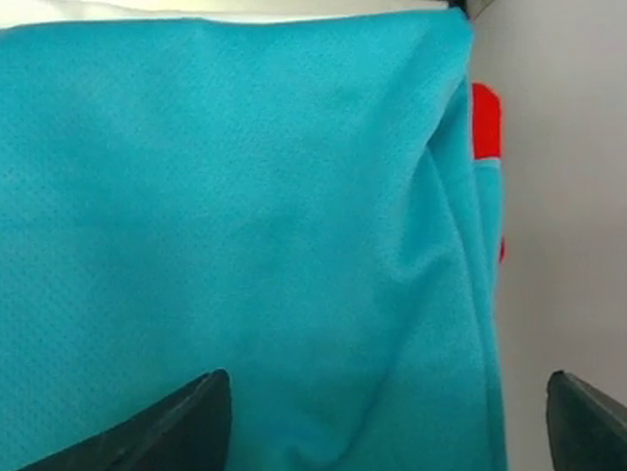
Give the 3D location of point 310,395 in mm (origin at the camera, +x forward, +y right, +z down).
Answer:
(155, -1, 37)

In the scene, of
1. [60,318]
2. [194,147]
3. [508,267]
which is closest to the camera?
[60,318]

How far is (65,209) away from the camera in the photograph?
0.496 ft

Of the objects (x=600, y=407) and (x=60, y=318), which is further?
(x=60, y=318)

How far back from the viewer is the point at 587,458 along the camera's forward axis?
0.111 m

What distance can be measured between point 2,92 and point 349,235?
81 millimetres

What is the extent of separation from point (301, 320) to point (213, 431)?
3.6 cm

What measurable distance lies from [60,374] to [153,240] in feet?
0.117

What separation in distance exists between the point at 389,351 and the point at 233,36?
8.8 cm

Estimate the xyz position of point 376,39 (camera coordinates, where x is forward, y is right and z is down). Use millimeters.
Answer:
(184, 17, -52)

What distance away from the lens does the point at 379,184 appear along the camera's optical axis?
165mm

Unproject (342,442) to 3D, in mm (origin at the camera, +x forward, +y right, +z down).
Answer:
(153, 7, 49)

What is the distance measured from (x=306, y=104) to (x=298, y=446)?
0.085 m

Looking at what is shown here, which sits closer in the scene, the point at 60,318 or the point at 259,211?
the point at 60,318

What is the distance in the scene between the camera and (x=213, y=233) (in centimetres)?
16.2

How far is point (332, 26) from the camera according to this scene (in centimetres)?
18.6

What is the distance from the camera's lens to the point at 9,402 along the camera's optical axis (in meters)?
0.135

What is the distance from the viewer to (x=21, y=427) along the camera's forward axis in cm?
13.4

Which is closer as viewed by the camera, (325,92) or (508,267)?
(325,92)

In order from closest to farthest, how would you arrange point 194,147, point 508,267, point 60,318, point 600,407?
point 600,407 < point 60,318 < point 194,147 < point 508,267

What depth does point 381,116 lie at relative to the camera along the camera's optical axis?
17.5 cm

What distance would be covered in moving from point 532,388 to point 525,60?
0.141 meters

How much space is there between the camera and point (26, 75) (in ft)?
0.512
